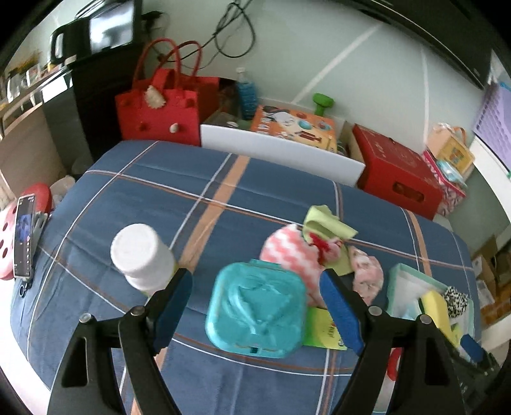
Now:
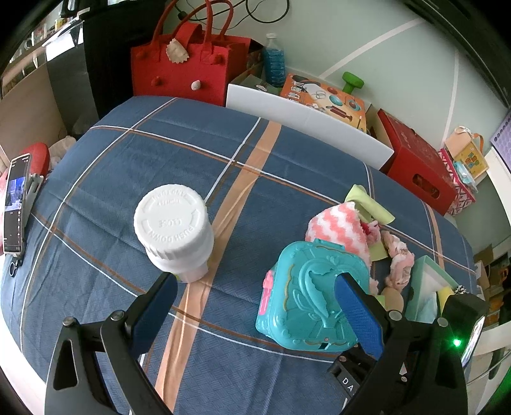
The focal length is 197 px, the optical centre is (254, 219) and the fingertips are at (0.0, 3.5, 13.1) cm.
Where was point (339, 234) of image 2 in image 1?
[284, 254]
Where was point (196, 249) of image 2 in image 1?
[154, 271]
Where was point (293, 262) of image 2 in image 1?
[225, 280]
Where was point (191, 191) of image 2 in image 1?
[149, 227]
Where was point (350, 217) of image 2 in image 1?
[292, 238]
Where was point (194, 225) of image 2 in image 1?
[149, 252]
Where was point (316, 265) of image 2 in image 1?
[245, 281]
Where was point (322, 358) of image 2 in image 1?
[283, 368]
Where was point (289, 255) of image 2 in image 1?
[223, 274]
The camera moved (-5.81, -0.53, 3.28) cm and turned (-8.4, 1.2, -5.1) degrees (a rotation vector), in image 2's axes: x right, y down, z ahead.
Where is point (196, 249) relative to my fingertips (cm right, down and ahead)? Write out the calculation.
In image 1: (154, 271)
Lens distortion: too large to triangulate
Depth ≈ 12.5 cm
Right of the camera = (x - centre x) * depth / focal length = (196 - 254) * 12.5 / 197 = -3.7 cm
Down from the camera = (y - centre y) * depth / focal length = (249 - 219) * 12.5 / 197 = 1.9 cm
Offset = (right, down, depth) - fingertips = (-3.7, 1.9, 12.5) - (0.0, 3.5, 13.1) = (-3.7, -1.6, -0.6) cm
Is that point where the fingertips would close? maybe
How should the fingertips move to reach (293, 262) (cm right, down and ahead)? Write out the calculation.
In image 1: (225, 280)
Lens distortion: small
With the camera's turn undone = (225, 280) rotated by (8.4, -1.2, 5.1) degrees = (218, 247)
Shift in x = 218 - 293 = -75 px
Pixels from centre = 218 - 254 = -36 px
Depth = (focal length * move right - pixels from centre * move ahead) / shift = (197 * (-5.81) - (-36) * 3.28) / (-75) = (-1144.57 - (-118.08)) / (-75) = -1026.49 / (-75) = 13.7 cm
Right of the camera = (x - centre x) * depth / focal length = (293 - 254) * 13.7 / 197 = 2.7 cm
Down from the camera = (y - centre y) * depth / focal length = (262 - 219) * 13.7 / 197 = 3.0 cm
Offset = (right, down, depth) - fingertips = (2.7, 3.0, 13.7) - (0.0, 3.5, 13.1) = (2.7, -0.5, 0.6) cm
Is that point where the fingertips would close? maybe
